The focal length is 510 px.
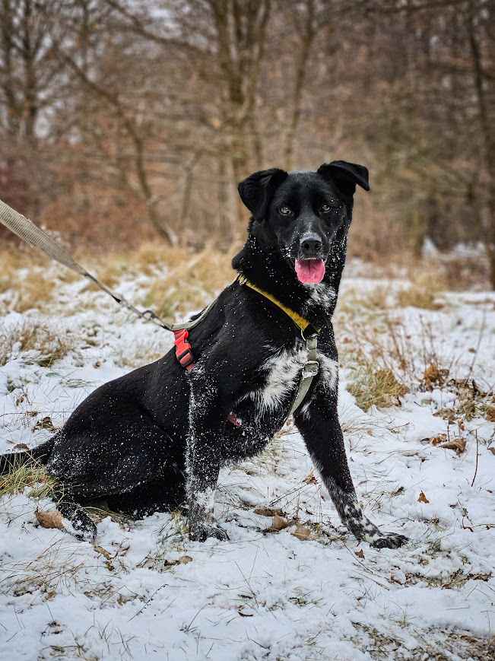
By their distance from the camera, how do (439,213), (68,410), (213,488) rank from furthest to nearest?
(439,213), (68,410), (213,488)

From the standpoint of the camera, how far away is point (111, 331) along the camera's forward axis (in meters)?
4.94

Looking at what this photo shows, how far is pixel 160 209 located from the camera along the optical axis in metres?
18.1

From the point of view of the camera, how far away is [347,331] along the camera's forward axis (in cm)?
551

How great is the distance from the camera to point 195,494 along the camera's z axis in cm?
234

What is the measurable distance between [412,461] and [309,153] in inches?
458

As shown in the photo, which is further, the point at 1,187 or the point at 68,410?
the point at 1,187

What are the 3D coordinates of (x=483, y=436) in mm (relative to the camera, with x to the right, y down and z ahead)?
(1540, 693, 3307)

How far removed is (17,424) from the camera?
10.2 feet

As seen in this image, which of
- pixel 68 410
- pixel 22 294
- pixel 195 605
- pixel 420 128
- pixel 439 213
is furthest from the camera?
pixel 439 213

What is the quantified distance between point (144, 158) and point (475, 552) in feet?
34.2

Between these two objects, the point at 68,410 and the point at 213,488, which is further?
the point at 68,410

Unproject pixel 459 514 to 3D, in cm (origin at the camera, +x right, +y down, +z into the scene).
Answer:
(108, 93, 257)

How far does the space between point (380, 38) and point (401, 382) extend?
950 cm

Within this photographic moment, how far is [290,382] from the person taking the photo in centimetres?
231

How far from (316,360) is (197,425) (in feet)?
2.07

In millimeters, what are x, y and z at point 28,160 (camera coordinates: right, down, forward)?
(-4891, -3804, 11344)

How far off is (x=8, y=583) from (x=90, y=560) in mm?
316

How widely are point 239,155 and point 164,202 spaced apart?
27.3 ft

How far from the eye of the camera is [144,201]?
11.8 meters

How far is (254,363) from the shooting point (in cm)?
226

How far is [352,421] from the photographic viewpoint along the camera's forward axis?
11.7 ft

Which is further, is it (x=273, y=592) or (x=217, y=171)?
(x=217, y=171)
